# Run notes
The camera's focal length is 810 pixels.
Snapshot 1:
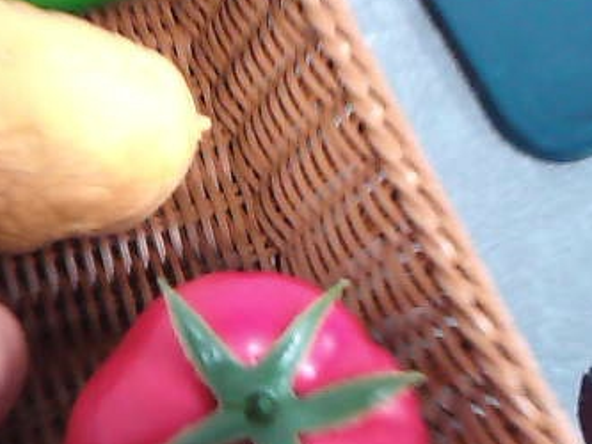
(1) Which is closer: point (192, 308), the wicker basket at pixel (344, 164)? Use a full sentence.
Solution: Of point (192, 308) and the wicker basket at pixel (344, 164), nearest the camera position is point (192, 308).
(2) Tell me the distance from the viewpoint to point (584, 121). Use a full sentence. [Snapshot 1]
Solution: The depth of point (584, 121) is 0.300 metres.
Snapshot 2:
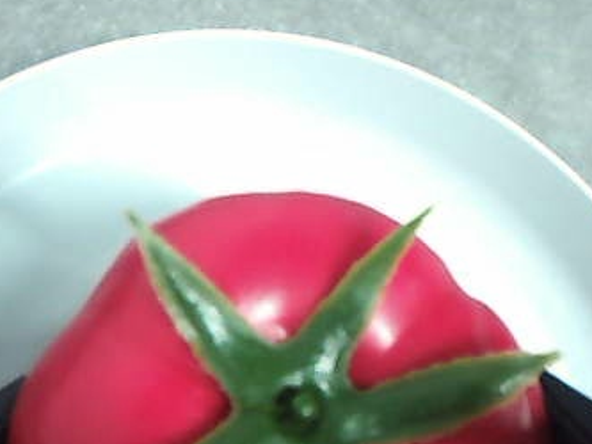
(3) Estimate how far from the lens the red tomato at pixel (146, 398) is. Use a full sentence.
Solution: The camera sees the red tomato at pixel (146, 398) at a depth of 0.103 metres.
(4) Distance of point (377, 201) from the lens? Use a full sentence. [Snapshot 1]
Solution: The estimated depth of point (377, 201) from the camera is 0.212 metres.
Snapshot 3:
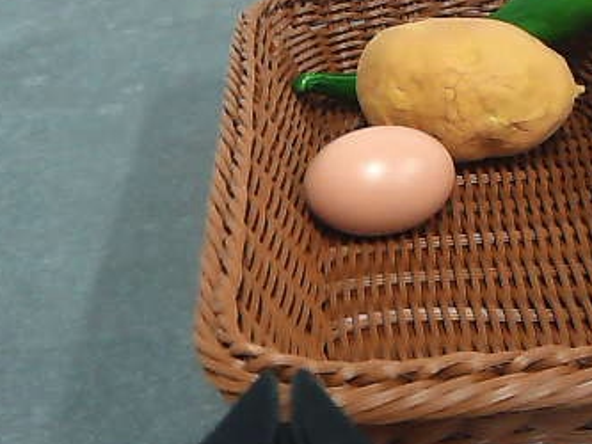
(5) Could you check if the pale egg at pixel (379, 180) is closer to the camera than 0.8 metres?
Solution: yes
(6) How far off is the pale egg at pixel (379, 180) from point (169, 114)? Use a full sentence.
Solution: Point (169, 114) and the pale egg at pixel (379, 180) are 0.199 metres apart.
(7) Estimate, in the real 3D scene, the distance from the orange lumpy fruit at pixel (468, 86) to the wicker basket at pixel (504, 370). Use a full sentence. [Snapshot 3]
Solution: The Euclidean distance from the orange lumpy fruit at pixel (468, 86) to the wicker basket at pixel (504, 370) measures 0.163 metres.
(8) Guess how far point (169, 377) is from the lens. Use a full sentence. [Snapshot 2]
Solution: The camera sees point (169, 377) at a depth of 0.103 metres.
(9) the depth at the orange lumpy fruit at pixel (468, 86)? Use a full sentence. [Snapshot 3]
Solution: The photo places the orange lumpy fruit at pixel (468, 86) at a depth of 0.330 metres.
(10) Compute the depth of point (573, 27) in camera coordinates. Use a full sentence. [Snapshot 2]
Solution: In camera coordinates, point (573, 27) has a depth of 0.228 metres.
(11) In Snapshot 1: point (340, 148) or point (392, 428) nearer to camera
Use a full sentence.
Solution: Between point (392, 428) and point (340, 148), the nearer to the camera turns out to be point (392, 428).
